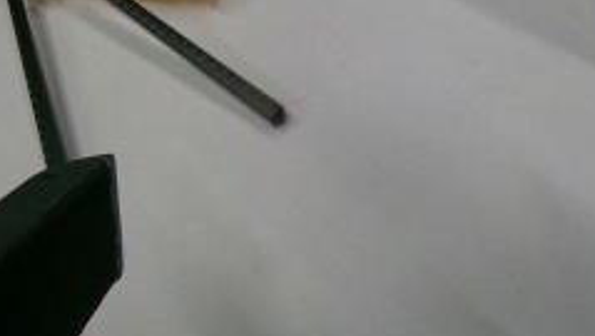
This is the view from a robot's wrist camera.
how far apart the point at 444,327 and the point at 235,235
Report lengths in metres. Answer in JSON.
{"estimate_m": 0.06}
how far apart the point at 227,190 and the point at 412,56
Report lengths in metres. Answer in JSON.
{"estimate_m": 0.08}
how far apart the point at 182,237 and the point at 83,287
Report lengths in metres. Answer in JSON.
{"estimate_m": 0.07}
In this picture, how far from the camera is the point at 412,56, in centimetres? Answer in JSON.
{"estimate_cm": 18}
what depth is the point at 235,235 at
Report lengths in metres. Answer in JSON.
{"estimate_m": 0.15}
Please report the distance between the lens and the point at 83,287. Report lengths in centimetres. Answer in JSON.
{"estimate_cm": 8}
